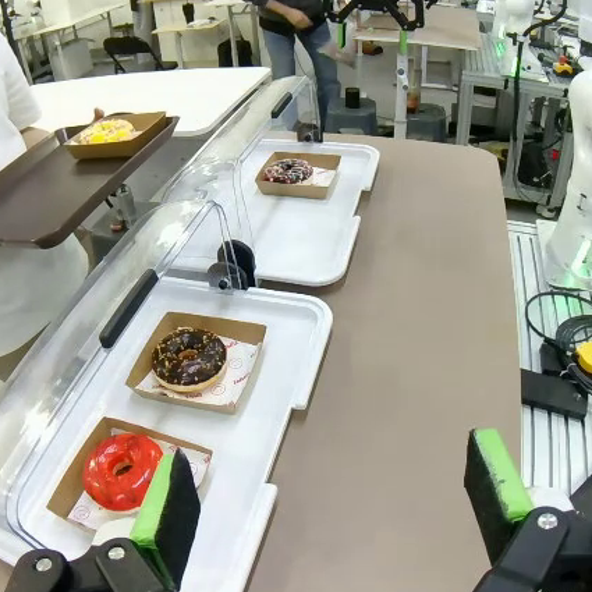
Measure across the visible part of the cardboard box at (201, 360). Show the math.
Physical size ≈ 14.2 cm
Opposite edges: (143, 349), (252, 370)
Apparent size = √((252 − 143)² + (370 − 349)²) = 111 px
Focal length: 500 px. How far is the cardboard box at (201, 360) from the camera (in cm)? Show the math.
Distance = focal length × physical size ÷ apparent size = 500 × 14.2 ÷ 111 = 64.0 cm
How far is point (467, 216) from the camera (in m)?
0.911
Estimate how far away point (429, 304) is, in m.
0.729
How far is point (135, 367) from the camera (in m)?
0.599
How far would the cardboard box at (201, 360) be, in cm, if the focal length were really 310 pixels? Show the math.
Distance = focal length × physical size ÷ apparent size = 310 × 14.2 ÷ 111 = 39.7 cm
